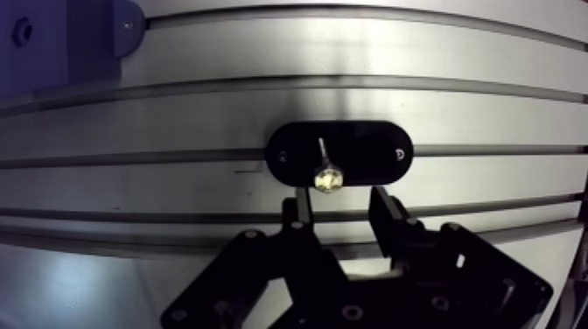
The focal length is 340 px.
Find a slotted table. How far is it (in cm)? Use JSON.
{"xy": [350, 53], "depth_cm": 21.6}
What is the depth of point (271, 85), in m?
0.228
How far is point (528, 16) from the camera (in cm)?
20.0
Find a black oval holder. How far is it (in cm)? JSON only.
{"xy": [367, 153], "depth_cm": 22.3}
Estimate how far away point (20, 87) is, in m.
0.155
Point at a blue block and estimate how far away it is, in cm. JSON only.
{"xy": [60, 45], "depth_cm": 14.9}
